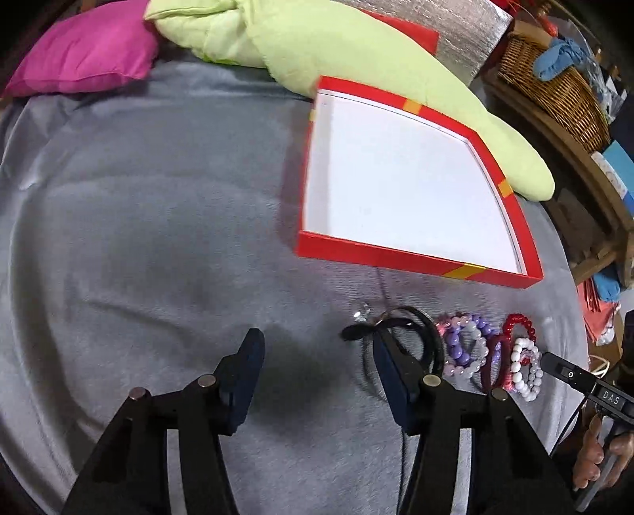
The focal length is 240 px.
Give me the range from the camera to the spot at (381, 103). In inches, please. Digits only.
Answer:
10.8
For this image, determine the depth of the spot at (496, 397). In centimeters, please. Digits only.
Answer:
6.3
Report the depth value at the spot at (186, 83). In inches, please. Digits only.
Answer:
10.0
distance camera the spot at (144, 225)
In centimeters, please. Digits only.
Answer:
13.7
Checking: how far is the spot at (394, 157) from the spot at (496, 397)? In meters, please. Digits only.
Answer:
0.251
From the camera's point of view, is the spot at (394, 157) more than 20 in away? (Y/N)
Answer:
N.
